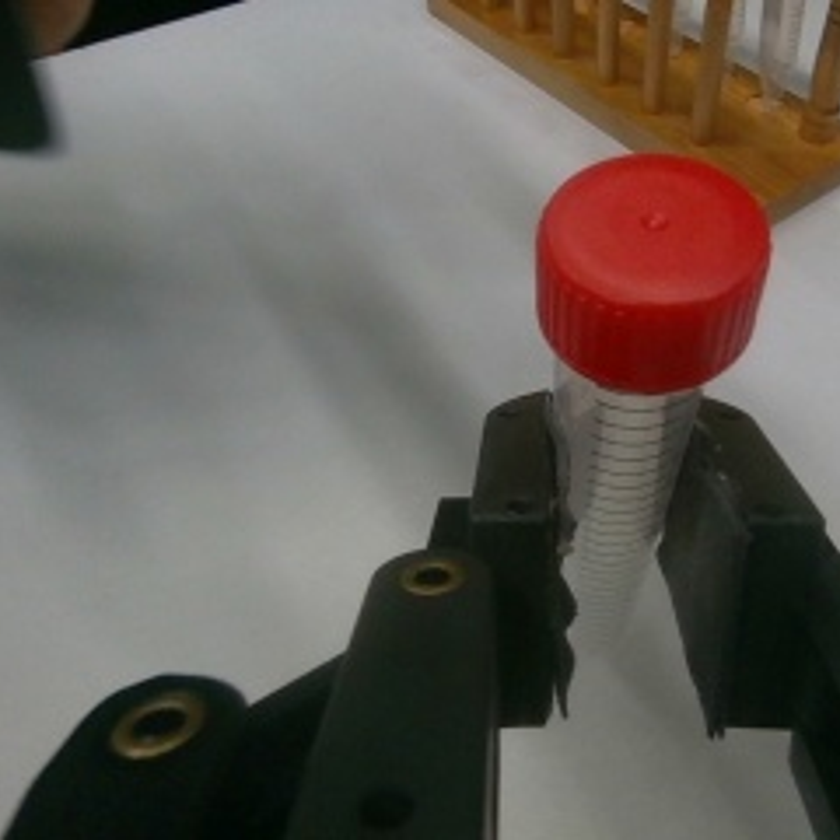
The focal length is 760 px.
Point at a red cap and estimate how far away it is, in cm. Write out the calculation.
Pixel: (656, 232)
Edges: (652, 155), (652, 390)
Size in the image = 390 - 155 = 235 px
Real size ≈ 2.1 cm
Distance from the camera = focal length * real size / size in the image = 760 * 2.1 / 235 = 6.8 cm
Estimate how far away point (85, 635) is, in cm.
20.8
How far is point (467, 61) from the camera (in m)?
0.380
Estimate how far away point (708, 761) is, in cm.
18.5
